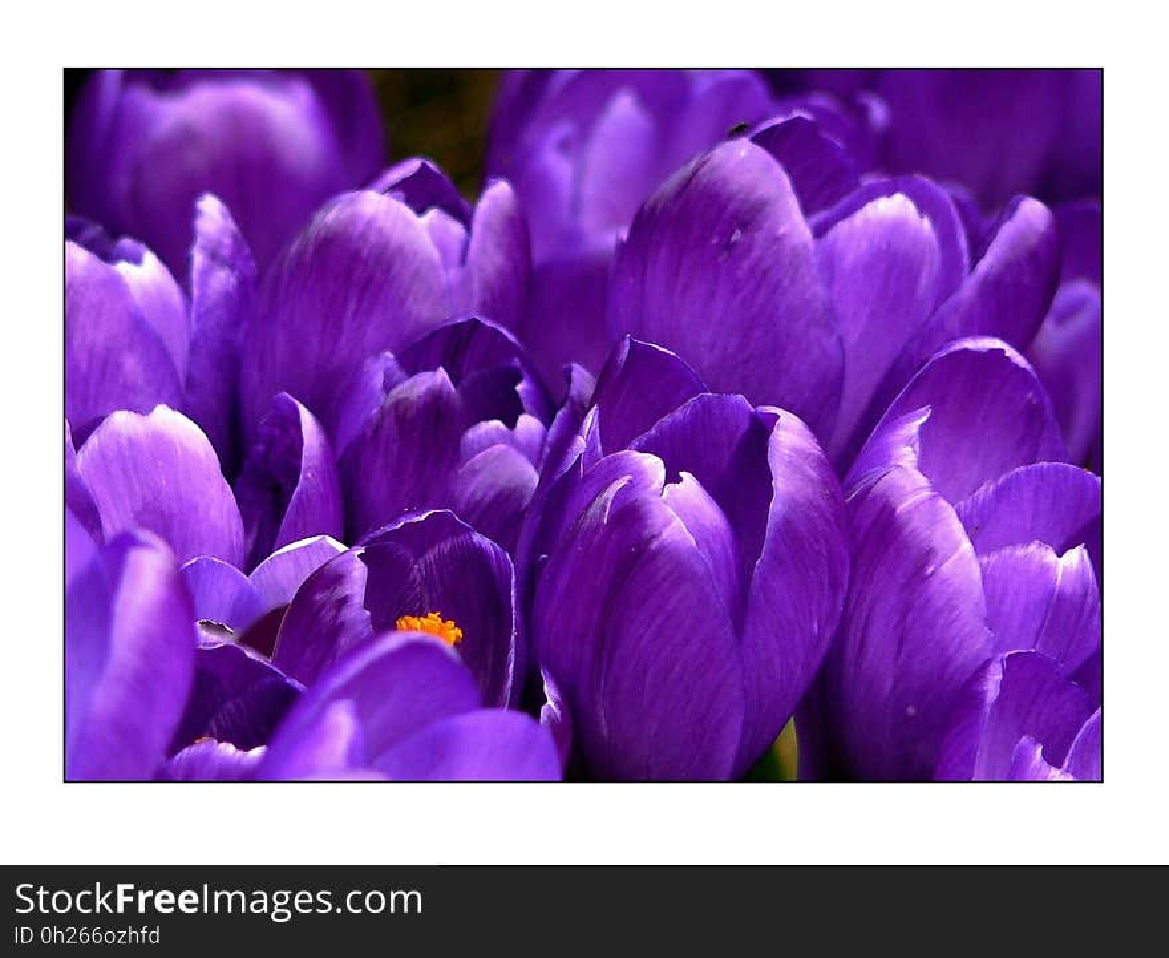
Q: distance the open crocus bloom located at (953, 562) and the purple crocus flower located at (820, 283)
(in inches) Digits only.
A: 1.7
Q: Compute the real length of the open crocus bloom located at (953, 562). (in inches) Digits only.
A: 2.1
Q: Longest visible extent of the purple crocus flower located at (820, 283) in inches? Digits only.
A: 2.2
